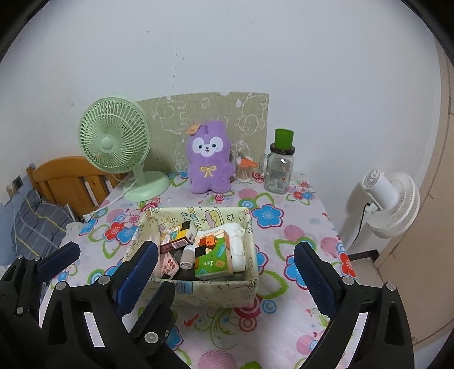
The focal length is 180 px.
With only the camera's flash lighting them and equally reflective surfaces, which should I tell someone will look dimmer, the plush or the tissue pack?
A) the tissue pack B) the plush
B
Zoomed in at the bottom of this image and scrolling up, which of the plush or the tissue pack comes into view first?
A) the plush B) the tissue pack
B
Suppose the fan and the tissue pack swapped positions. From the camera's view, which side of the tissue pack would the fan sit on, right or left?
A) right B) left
A
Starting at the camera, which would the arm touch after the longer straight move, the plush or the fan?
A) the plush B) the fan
A
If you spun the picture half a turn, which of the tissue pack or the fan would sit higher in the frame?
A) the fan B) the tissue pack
B
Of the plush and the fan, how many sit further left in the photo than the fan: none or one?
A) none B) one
A
